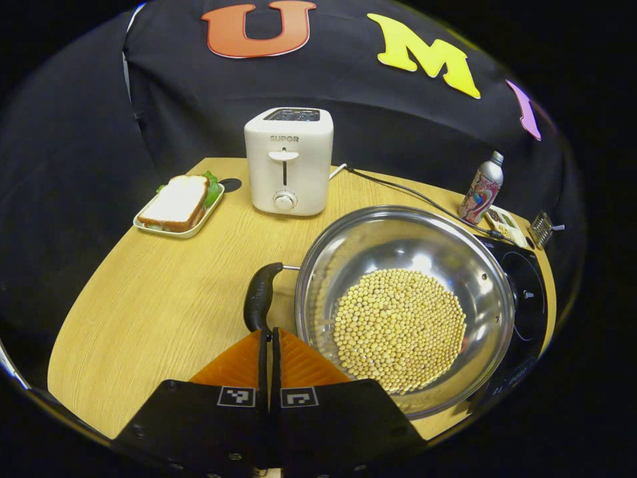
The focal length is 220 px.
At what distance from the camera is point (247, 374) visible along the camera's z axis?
7.9 cm

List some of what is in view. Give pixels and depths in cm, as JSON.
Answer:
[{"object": "pot", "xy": [406, 307], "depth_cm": 23.7}]

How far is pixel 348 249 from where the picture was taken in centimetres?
23.9

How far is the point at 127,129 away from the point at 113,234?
37.2cm

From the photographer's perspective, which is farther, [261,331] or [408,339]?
[408,339]

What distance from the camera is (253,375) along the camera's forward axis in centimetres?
8.0

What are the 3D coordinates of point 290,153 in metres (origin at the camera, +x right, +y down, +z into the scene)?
(-0.030, -0.120, 0.241)

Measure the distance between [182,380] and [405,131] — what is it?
725 mm

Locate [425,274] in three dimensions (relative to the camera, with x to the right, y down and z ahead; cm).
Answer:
(15.4, 5.5, 27.1)

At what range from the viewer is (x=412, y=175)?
60.1 centimetres

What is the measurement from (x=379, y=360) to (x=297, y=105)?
1.992 ft

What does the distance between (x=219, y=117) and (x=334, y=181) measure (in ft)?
1.225

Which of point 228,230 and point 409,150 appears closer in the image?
point 228,230

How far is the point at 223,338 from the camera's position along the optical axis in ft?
0.589

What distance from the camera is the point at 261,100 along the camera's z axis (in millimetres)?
425

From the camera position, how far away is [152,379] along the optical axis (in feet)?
0.396

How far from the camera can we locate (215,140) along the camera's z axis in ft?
1.600
